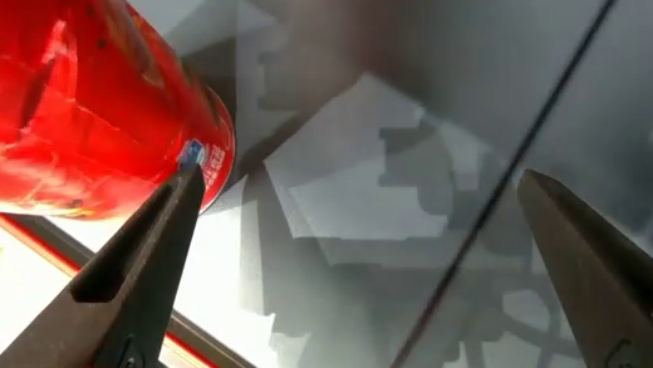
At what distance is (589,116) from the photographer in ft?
0.60

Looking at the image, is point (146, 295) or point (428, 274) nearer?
point (146, 295)

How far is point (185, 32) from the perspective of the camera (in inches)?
7.81

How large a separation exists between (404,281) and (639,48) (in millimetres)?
156

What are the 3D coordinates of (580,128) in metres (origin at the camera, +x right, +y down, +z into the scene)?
(0.115, -0.025, 0.182)

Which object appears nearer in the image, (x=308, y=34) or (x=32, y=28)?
(x=32, y=28)

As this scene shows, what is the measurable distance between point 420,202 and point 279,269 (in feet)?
0.22

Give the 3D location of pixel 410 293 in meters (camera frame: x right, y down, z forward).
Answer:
(0.035, 0.045, 0.168)

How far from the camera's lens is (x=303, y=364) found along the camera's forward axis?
0.16 m

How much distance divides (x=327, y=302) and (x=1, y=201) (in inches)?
4.50

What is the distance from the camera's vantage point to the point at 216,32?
198 mm

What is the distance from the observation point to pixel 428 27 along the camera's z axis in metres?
0.20

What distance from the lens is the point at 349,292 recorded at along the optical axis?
0.555ft

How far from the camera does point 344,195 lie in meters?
0.18

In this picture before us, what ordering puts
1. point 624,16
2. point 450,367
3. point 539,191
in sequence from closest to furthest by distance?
1. point 539,191
2. point 450,367
3. point 624,16

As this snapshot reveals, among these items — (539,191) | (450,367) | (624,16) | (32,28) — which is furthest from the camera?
(624,16)

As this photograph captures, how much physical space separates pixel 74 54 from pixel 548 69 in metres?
0.19

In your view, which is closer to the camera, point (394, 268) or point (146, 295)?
point (146, 295)

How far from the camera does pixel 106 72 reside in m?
0.09

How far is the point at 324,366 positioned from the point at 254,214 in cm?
6.9

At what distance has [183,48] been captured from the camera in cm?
19.7

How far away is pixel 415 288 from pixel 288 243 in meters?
0.06

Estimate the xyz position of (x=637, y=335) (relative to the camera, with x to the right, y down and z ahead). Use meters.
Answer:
(0.057, 0.028, 0.074)
